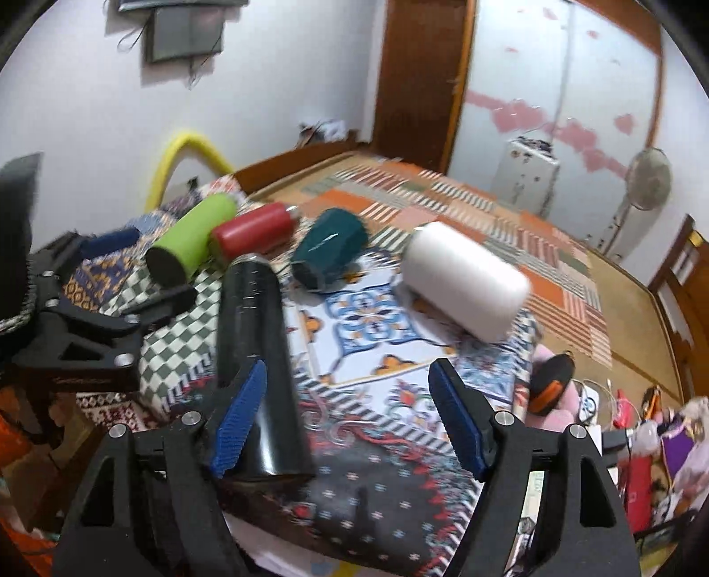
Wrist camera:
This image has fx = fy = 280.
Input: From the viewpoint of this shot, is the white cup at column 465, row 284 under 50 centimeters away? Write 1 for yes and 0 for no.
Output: 1
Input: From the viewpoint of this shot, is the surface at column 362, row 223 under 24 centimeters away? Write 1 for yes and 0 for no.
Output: 0
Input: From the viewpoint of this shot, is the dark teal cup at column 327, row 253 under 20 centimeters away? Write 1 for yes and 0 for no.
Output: 0
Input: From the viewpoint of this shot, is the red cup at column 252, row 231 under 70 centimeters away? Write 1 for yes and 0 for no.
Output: 1
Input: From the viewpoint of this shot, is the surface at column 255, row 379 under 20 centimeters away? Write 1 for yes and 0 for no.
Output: 1
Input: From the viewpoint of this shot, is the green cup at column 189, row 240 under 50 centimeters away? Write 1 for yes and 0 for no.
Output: 1
